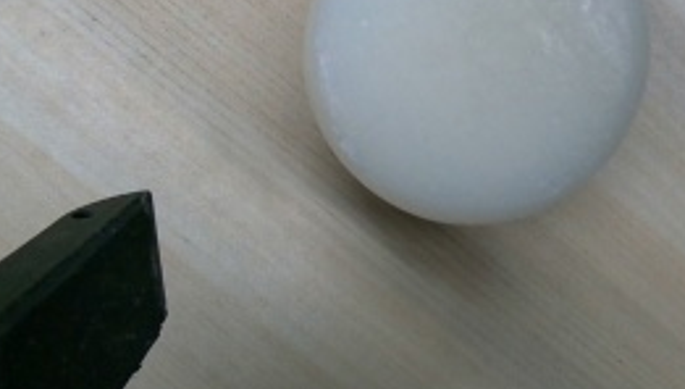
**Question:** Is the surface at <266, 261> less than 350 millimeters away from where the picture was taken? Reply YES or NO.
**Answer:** YES

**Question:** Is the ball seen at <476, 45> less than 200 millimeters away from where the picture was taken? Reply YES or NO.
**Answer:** YES

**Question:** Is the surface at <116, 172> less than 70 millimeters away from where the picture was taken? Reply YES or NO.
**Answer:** NO

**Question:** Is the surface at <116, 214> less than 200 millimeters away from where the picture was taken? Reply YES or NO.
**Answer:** YES

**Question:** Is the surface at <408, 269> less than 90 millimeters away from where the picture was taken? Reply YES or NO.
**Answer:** NO

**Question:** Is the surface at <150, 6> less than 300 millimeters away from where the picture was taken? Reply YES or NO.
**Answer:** YES

